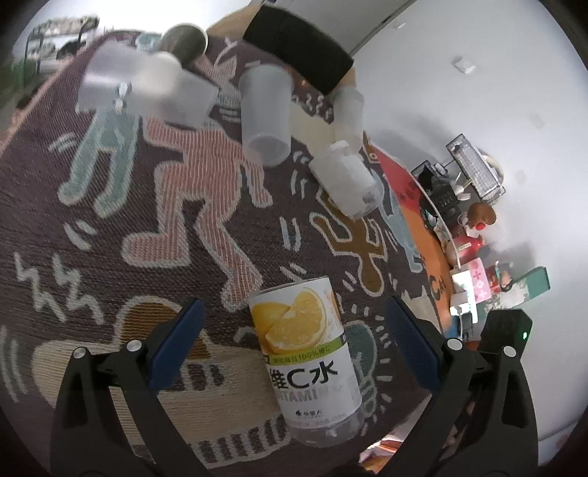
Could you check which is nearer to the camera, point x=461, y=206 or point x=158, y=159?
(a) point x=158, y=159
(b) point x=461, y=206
(a)
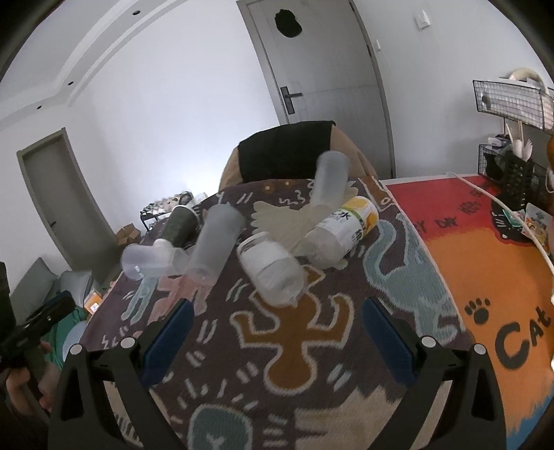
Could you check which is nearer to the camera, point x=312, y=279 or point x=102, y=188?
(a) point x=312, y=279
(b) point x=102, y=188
(a)
